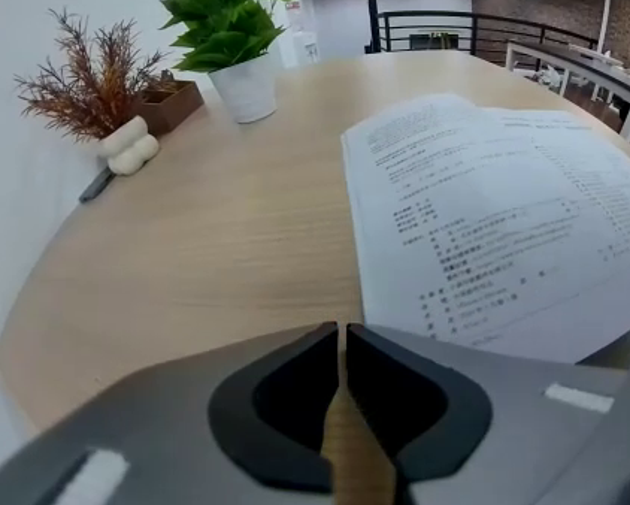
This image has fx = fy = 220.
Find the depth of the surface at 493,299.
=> approximately 9.3 centimeters
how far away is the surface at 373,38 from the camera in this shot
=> approximately 277.1 centimeters
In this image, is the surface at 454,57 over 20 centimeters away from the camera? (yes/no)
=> yes
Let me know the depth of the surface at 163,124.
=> approximately 42.3 centimeters
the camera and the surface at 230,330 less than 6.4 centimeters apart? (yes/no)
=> no
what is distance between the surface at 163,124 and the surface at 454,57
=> approximately 81.3 centimeters
